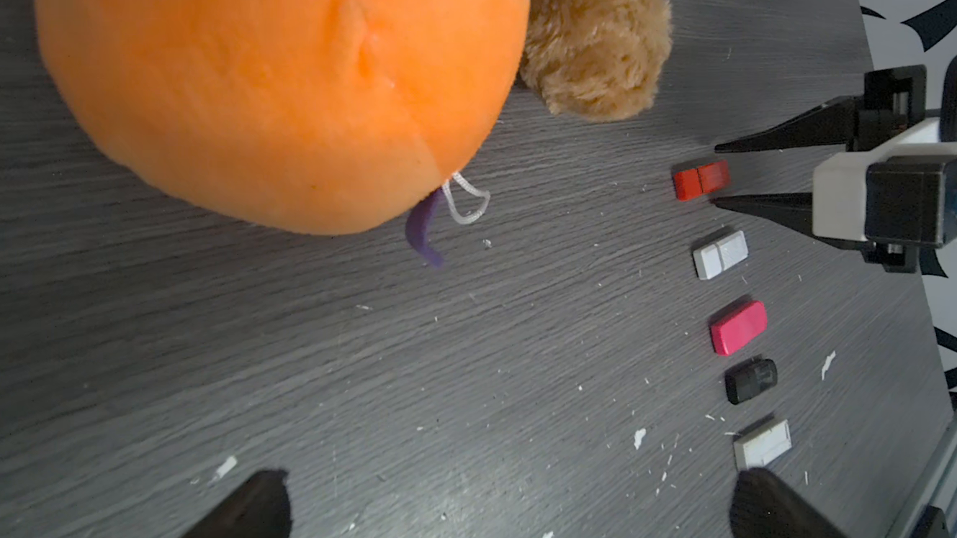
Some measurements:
(1) from the fingertips, is the red usb drive seen at <741, 326> under 55cm away
Solution: Yes.
